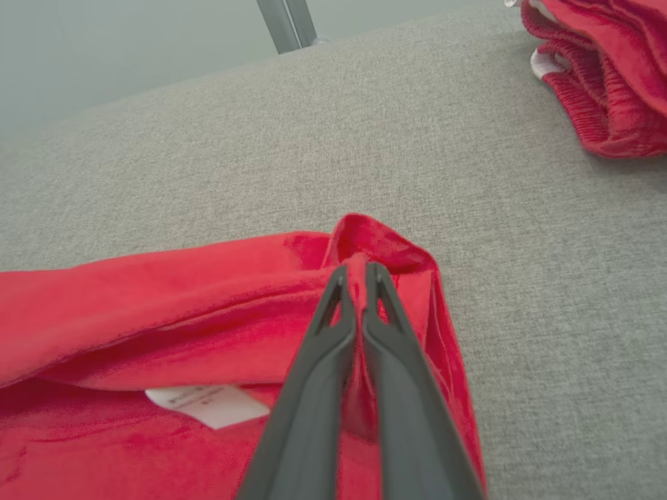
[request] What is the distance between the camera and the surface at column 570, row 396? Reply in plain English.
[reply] The surface at column 570, row 396 lies at roughly 5.0 in from the camera.
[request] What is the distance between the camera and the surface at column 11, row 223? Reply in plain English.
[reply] The surface at column 11, row 223 lies at roughly 11.1 in from the camera.
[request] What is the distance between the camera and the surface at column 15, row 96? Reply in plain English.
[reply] The surface at column 15, row 96 lies at roughly 27.1 in from the camera.
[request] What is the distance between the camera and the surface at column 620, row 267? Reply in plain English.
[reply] The surface at column 620, row 267 lies at roughly 5.7 in from the camera.
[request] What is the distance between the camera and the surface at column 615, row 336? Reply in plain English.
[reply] The surface at column 615, row 336 lies at roughly 5.2 in from the camera.
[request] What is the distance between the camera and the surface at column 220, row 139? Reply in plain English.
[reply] The surface at column 220, row 139 lies at roughly 10.5 in from the camera.
